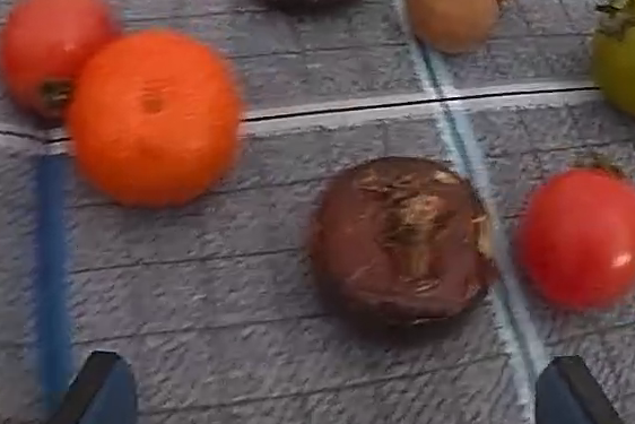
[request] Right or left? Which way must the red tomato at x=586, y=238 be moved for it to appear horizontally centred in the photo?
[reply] Left
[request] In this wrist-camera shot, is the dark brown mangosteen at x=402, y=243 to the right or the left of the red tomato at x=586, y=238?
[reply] Left
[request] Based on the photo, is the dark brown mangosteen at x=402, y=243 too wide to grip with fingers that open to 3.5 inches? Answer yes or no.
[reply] No
